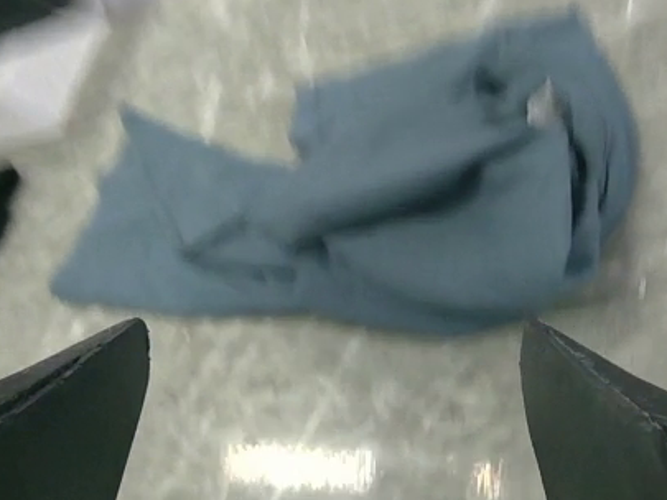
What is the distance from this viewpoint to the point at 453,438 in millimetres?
380

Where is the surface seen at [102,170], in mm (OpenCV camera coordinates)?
(-233, -81, 663)

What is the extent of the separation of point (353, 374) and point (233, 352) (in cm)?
10.2

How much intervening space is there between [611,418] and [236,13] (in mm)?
681

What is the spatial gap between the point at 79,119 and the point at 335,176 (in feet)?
1.375

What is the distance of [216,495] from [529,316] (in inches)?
9.27

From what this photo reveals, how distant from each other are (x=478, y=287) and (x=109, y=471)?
0.282 m

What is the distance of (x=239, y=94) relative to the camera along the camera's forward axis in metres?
0.627

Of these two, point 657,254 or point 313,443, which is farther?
point 313,443

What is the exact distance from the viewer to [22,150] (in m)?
0.749

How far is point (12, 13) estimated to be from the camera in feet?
0.635

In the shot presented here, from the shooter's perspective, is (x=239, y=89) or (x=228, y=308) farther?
(x=239, y=89)

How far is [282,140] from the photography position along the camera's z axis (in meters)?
0.570

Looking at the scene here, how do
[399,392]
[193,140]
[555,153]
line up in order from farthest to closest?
[193,140], [399,392], [555,153]

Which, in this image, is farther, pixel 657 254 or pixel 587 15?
pixel 587 15

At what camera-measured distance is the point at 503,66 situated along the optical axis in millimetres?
453

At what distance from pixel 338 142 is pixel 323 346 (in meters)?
0.176

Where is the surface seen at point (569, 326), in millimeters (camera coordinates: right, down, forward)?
(141, 46, 383)

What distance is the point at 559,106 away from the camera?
396 millimetres

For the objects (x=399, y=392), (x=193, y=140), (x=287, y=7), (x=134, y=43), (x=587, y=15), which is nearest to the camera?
(x=399, y=392)

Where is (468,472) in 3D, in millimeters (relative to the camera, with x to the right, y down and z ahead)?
(78, 128, 367)

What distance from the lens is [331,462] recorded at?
0.406m

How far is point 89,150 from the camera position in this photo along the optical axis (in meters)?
0.690
